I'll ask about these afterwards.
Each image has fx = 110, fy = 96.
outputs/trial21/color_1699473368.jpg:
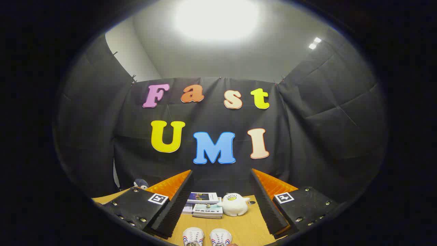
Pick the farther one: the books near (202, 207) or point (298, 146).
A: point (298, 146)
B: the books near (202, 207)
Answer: A: point (298, 146)
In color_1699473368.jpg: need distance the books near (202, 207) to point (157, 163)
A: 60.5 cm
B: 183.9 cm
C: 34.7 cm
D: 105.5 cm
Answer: A: 60.5 cm
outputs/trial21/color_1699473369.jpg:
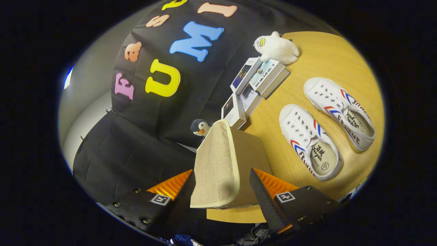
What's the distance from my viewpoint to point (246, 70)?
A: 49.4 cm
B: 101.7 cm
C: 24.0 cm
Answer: A: 49.4 cm
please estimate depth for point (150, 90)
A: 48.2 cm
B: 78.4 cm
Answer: B: 78.4 cm
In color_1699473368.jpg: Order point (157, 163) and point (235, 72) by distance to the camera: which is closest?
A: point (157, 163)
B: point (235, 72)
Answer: A: point (157, 163)
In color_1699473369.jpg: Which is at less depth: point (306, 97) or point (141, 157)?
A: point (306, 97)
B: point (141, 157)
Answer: A: point (306, 97)
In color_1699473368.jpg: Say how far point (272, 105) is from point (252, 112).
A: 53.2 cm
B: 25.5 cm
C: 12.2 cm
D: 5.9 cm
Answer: B: 25.5 cm
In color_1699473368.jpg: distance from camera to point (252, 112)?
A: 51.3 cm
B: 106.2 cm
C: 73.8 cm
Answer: B: 106.2 cm
